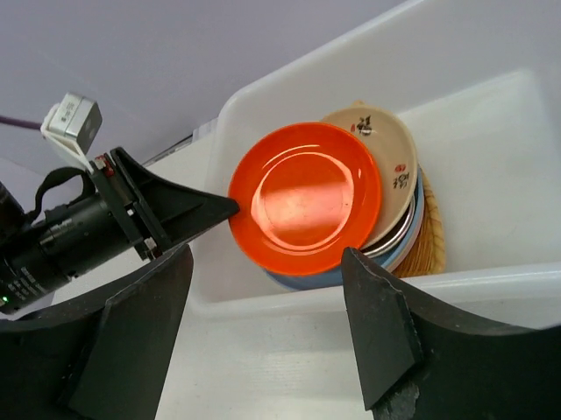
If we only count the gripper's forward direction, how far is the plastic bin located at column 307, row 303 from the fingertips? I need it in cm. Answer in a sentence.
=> The along-axis distance from the fingertips to the plastic bin located at column 307, row 303 works out to 3.8 cm.
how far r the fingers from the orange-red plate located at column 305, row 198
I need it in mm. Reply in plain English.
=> Straight-line range from the fingertips to the orange-red plate located at column 305, row 198: 188 mm.
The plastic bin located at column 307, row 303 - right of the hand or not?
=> Yes.
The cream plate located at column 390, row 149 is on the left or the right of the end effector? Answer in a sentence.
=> To line up with the cream plate located at column 390, row 149, the gripper must shift right.
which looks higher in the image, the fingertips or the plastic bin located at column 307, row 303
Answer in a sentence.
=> The fingertips are higher in the image.
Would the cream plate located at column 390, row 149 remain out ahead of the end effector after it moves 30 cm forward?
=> No.
